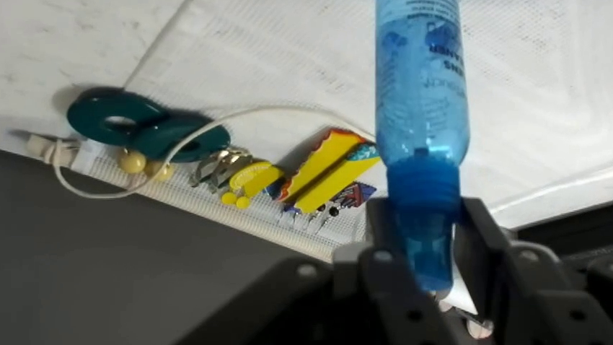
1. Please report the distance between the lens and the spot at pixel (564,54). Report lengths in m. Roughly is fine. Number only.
0.25
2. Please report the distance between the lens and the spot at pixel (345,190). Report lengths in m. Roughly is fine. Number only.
0.39
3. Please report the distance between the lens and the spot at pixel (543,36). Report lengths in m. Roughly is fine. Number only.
0.24
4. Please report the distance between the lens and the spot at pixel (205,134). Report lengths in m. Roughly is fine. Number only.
0.32
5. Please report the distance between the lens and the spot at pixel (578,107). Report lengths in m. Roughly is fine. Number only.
0.29
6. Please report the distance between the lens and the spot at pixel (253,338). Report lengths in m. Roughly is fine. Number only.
0.10
